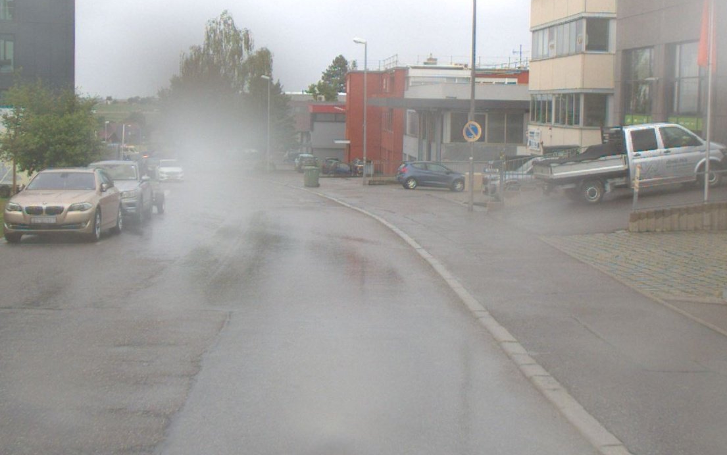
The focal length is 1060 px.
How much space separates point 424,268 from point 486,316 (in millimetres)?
4759

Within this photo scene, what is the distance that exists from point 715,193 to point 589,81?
823 inches

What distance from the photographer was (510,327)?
10269 millimetres

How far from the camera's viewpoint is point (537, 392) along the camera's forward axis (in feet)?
25.1

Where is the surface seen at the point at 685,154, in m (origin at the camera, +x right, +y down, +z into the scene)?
(9.03, -1.97, 30.05)

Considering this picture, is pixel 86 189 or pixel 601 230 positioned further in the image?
pixel 601 230

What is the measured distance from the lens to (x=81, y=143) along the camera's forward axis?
3649 centimetres

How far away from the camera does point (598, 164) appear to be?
29.9 m

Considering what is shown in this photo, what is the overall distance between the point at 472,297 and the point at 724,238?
10294mm

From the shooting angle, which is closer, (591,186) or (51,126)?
(591,186)

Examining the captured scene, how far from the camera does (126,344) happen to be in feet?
29.5

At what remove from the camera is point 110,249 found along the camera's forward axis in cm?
1922

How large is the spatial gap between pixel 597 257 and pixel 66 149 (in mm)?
23670

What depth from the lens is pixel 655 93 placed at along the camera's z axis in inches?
1529

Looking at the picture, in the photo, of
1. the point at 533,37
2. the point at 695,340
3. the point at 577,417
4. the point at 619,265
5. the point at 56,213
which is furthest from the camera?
the point at 533,37

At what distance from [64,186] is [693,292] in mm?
13096

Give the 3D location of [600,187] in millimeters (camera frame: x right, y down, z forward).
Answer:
(6639, -1083, 29973)

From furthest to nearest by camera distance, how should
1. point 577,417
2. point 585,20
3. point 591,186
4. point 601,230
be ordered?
point 585,20, point 591,186, point 601,230, point 577,417

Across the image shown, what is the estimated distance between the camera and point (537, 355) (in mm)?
8904

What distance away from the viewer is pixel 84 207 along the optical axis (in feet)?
69.6

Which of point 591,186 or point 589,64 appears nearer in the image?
point 591,186

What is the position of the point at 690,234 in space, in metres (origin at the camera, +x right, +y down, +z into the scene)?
(6.70, 0.13, 21.96)

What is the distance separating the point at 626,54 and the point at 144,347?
36427mm
